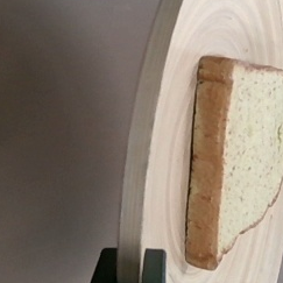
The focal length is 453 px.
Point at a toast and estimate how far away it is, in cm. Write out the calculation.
Pixel: (243, 154)
Endpoints: (233, 246), (247, 62)
Size in pixels = sqrt((247 - 233)^2 + (246 - 62)^2) = 185 px
Actual size ≈ 10.6 cm
Distance from the camera = focal length * actual size / size in pixels = 453 * 10.6 / 185 = 26.0 cm
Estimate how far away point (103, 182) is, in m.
0.415
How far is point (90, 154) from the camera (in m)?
0.393
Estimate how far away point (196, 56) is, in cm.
23.1
